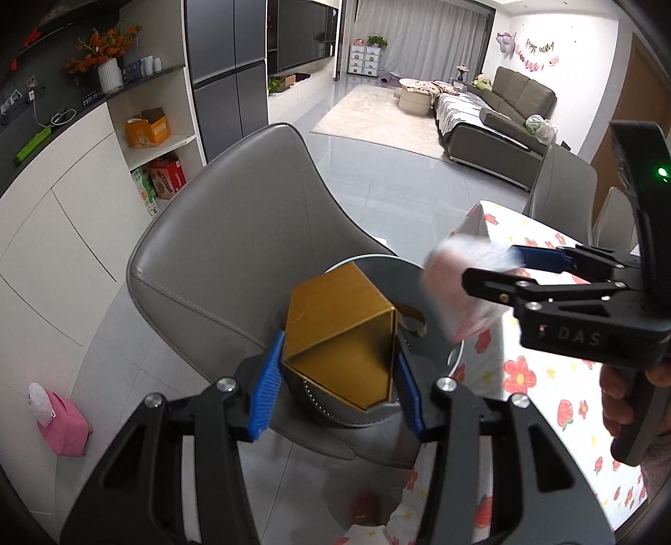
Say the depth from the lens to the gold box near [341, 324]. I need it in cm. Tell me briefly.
I'd estimate 11.2 cm.
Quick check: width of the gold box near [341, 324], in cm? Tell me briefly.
Probably around 5.3 cm.
